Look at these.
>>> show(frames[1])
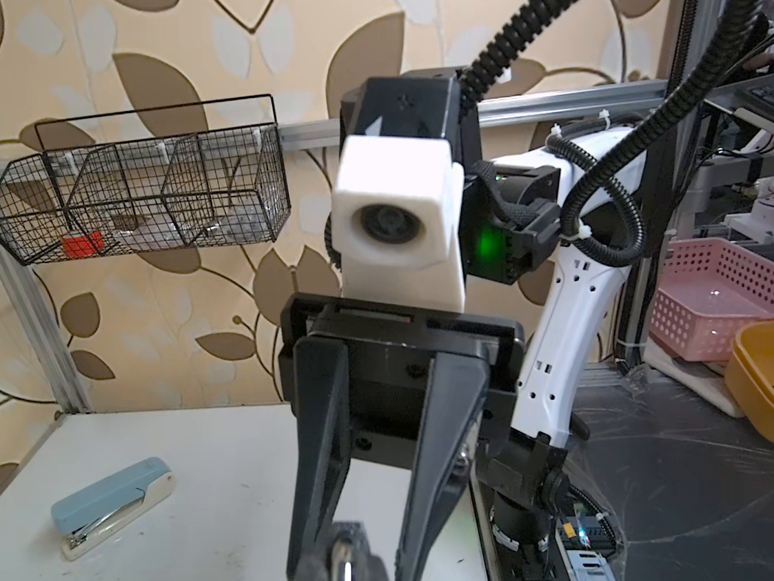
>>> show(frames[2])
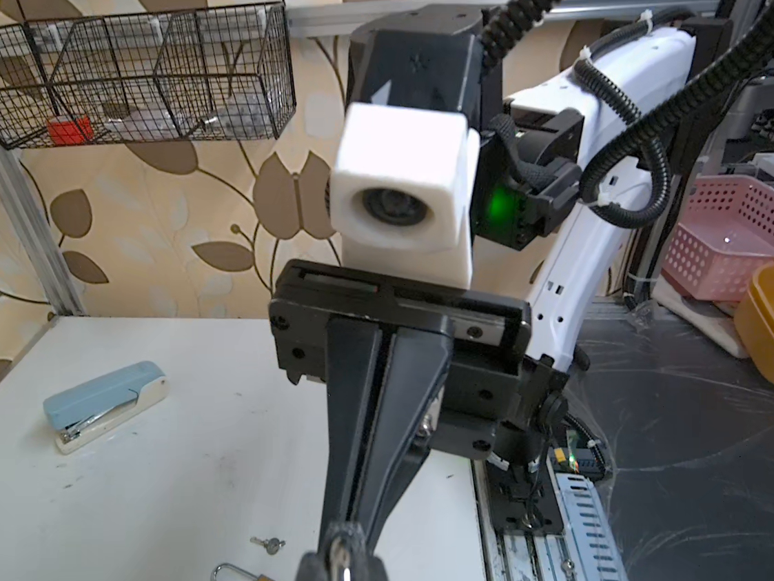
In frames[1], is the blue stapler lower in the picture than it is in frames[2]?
yes

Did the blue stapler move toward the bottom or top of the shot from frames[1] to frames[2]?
top

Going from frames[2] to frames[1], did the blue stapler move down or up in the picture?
down

